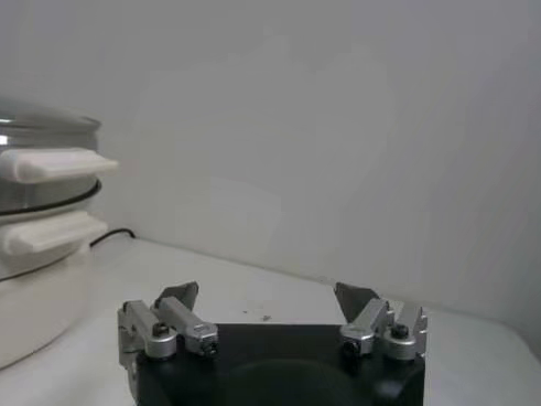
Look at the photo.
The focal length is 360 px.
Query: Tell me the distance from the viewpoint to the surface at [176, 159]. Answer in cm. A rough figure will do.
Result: ~62 centimetres
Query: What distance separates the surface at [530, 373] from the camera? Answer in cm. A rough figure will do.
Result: ~44 centimetres
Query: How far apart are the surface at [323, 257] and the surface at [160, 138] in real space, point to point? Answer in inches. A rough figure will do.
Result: ~14 inches
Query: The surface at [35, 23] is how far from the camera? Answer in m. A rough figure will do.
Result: ~0.64 metres
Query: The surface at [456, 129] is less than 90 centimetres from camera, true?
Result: yes
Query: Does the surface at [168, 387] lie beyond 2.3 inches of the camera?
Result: yes
